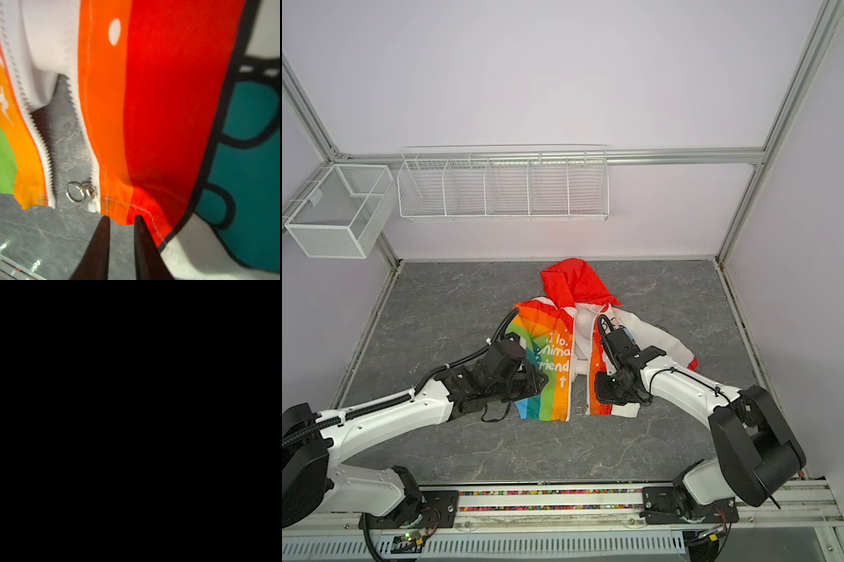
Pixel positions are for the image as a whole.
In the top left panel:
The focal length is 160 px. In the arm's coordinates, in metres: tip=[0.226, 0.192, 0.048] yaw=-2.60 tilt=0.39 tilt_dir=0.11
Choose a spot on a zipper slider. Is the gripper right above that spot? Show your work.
Zipper slider: pixel (91, 191)
Going straight down, the gripper lands at: (132, 194)
Error right in the picture ≈ -0.038 m
Error up in the picture ≈ -0.010 m
Picture right, in the arm's axes = (cos(yaw), sin(yaw)) = (cos(-2.60), sin(-2.60)) = (-0.857, -0.516)
Picture up, in the arm's axes = (-sin(yaw), cos(yaw)) = (0.516, -0.857)
Move = error right × picture right + error up × picture up = -0.038 × (-0.857, -0.516) + (-0.010) × (0.516, -0.857) = (0.027, 0.028) m
New position = tip + move = (0.226, 0.192) + (0.027, 0.028) = (0.253, 0.220) m
Distance to move = √(0.027² + 0.028²) = 0.039 m
Lined up (within 0.02 m)? 0.039 ≥ 0.02, so no
